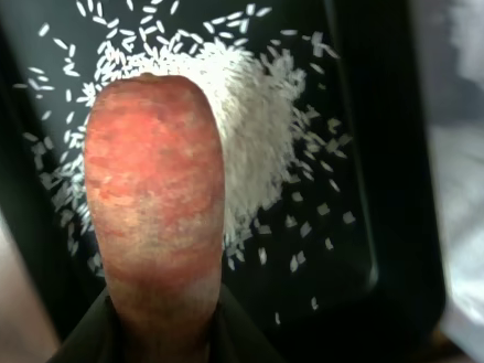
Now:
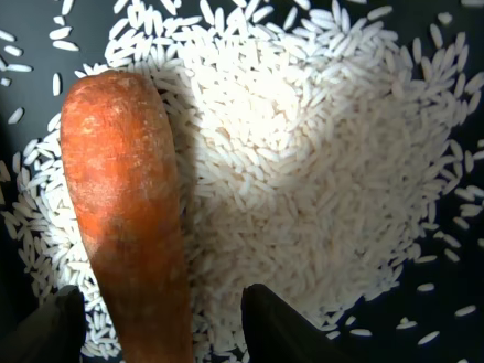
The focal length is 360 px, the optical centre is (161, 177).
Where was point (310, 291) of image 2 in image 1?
[229, 205]
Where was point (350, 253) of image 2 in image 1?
[248, 179]
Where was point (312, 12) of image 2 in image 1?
[205, 43]
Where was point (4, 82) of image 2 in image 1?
[39, 96]
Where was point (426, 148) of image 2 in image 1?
[279, 113]
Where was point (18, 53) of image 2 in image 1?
[46, 80]
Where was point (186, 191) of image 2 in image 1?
hidden
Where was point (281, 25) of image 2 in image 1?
[189, 53]
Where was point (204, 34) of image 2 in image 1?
[147, 61]
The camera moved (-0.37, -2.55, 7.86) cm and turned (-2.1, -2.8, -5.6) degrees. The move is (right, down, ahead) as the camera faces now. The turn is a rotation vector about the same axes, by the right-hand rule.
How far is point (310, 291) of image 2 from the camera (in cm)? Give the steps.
Match in image 1: (229, 205)
Lens distortion: small
With the camera's turn undone = (229, 205) rotated by (2.1, 2.8, 5.6) degrees = (245, 199)
Disparity in y = 199 - 291 = -92 px
Pixels from centre = 199 - 177 = 22 px
Depth = (focal length * move down - pixels from centre * move ahead) / disparity = (360 * (-2.55) - 22 * 7.86) / (-92) = (-918 - 172.92) / (-92) = -1090.92 / (-92) = 11.9 cm
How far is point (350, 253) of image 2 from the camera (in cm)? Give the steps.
Match in image 1: (248, 179)
Lens distortion: small
With the camera's turn undone = (248, 179) rotated by (2.1, 2.8, 5.6) degrees = (267, 175)
Disparity in x = 267 - 350 = -83 px
Pixels from centre = 267 - 161 = 106 px
Depth = (focal length * move right - pixels from centre * move ahead) / disparity = (360 * (-0.37) - 106 * 7.86) / (-83) = (-133.2 - 833.16) / (-83) = -966.36 / (-83) = 11.6 cm
